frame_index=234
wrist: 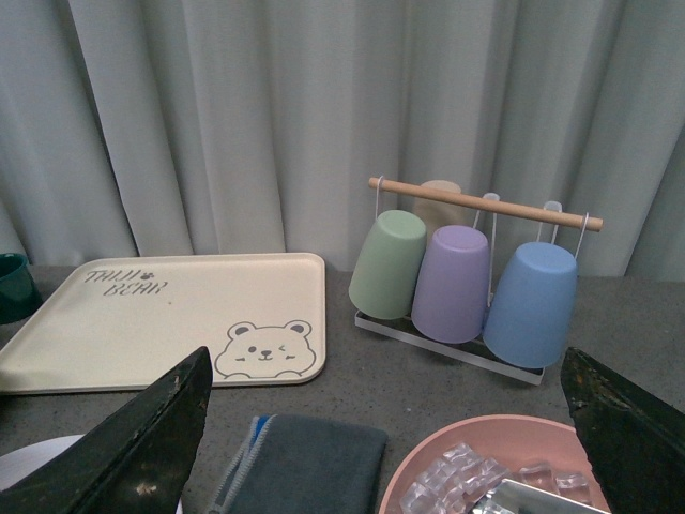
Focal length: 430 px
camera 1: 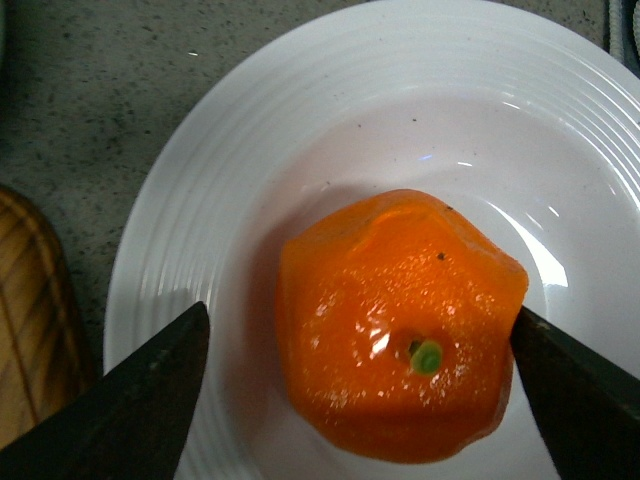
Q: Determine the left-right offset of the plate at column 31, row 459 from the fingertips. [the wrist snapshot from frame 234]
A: Maybe 26.8 cm to the left.
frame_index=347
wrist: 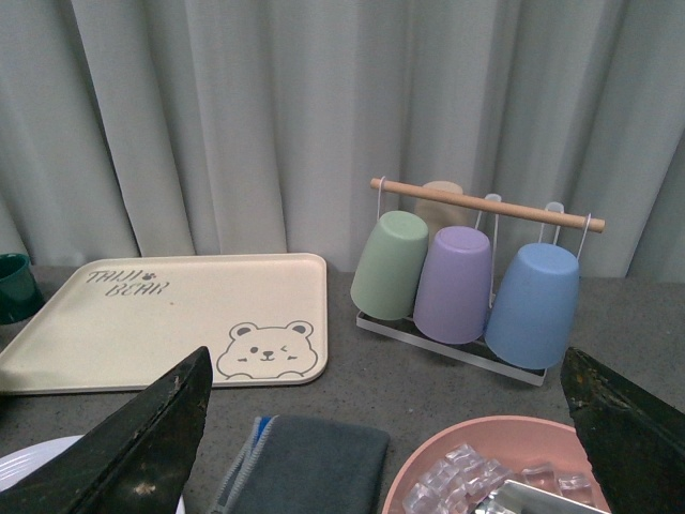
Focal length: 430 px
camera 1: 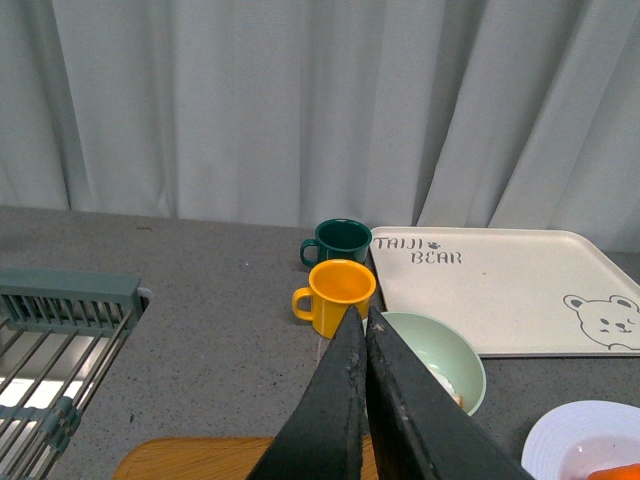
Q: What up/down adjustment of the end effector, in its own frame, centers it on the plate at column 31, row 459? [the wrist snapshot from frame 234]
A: Estimate: 24.9 cm down.
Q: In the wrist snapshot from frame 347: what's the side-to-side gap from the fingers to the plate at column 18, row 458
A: I'd say 27.9 cm to the left.
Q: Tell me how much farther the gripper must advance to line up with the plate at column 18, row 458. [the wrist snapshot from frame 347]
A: 14.6 cm or so.
